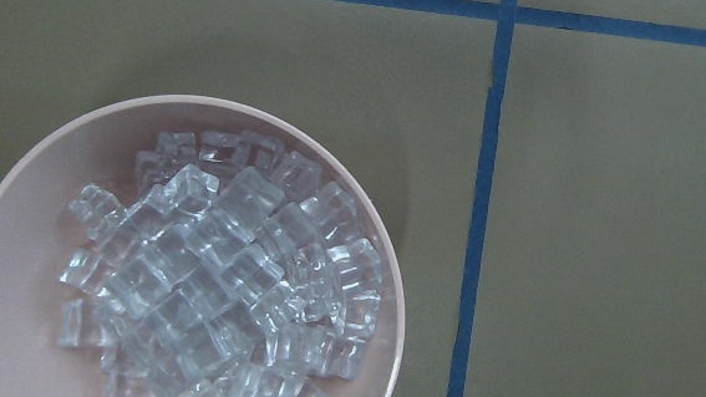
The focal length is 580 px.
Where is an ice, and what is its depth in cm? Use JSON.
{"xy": [296, 173], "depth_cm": 30.1}
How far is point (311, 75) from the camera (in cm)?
35.0
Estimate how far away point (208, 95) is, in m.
0.35
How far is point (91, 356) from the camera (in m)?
0.32
